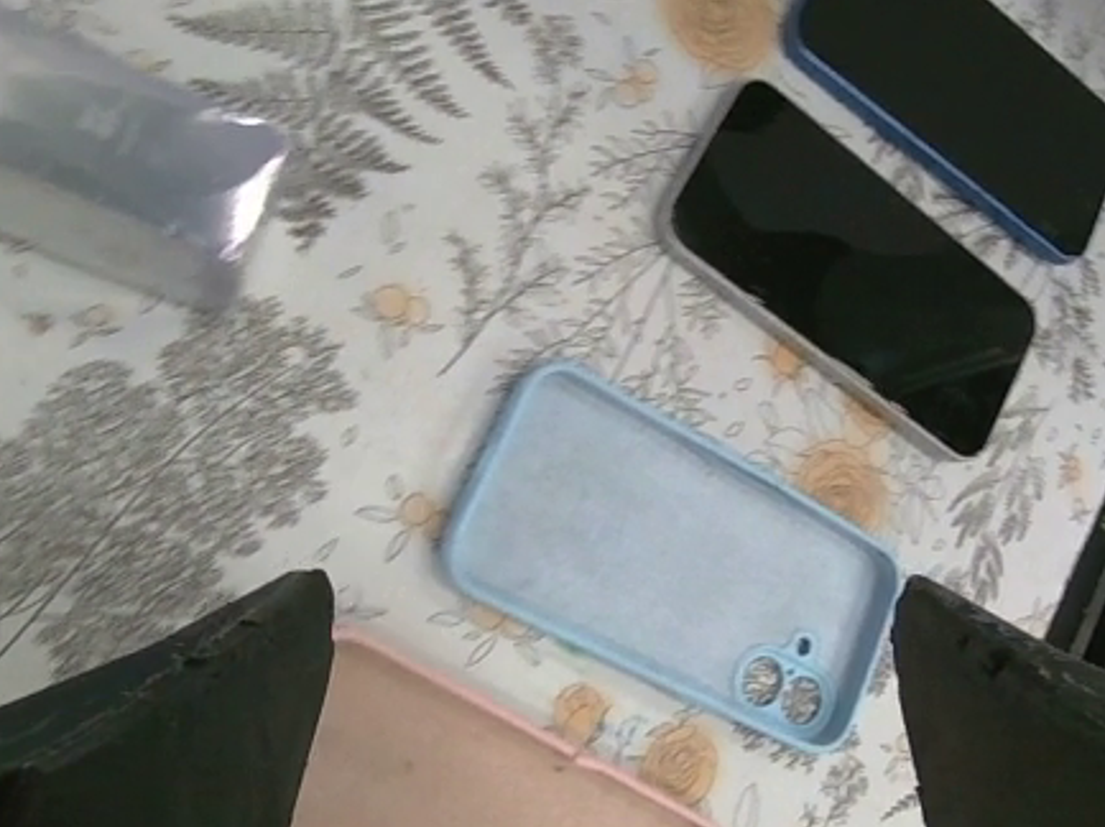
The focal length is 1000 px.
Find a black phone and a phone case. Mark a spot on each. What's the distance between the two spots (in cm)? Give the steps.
Black phone: at (782, 215), depth: about 33.2 cm
Phone case: at (606, 524), depth: about 31.2 cm
Difference in the image plane: about 11.8 cm
Depth difference = 33.2 - 31.2 = 2.0 cm
Distance = sqrt(difference in the image plane^2 + depth difference^2) = sqrt(11.8^2 + 2.0^2) = 12.0 cm
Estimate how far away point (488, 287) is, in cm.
30.2
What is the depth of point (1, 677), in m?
0.249
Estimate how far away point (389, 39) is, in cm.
29.3
